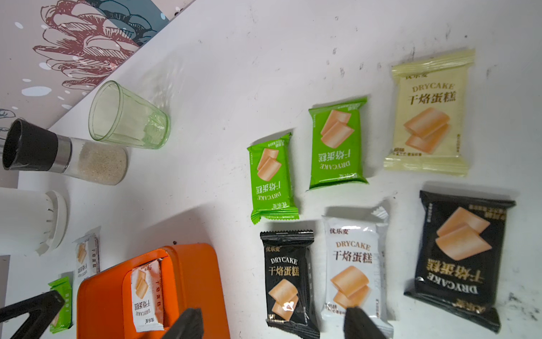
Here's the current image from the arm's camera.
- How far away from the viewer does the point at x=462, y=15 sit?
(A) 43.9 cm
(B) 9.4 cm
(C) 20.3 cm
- (C) 20.3 cm
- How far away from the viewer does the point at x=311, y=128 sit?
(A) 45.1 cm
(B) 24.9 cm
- (B) 24.9 cm
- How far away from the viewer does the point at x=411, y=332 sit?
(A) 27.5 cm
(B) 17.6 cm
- (B) 17.6 cm
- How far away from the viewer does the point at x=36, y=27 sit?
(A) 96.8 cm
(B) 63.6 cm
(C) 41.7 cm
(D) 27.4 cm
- (C) 41.7 cm
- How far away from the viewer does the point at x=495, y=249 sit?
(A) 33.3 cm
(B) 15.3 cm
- (B) 15.3 cm
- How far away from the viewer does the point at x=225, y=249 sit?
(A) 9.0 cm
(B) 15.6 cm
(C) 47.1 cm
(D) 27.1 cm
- (D) 27.1 cm
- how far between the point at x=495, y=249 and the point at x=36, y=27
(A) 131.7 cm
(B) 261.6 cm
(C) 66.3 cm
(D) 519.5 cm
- (C) 66.3 cm
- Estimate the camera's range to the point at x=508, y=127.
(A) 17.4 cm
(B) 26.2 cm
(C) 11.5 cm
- (A) 17.4 cm
